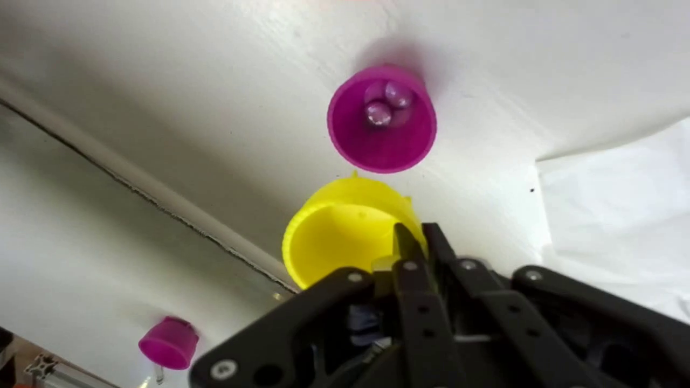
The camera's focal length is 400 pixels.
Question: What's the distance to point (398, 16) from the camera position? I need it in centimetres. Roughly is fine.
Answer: 20 cm

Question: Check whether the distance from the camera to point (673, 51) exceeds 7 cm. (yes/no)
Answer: Yes

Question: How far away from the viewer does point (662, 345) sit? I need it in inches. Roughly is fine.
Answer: 4 in

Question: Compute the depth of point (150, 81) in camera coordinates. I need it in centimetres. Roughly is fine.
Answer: 26 cm

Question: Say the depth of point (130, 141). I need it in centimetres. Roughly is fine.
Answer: 30 cm

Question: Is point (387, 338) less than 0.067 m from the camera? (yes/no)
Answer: No

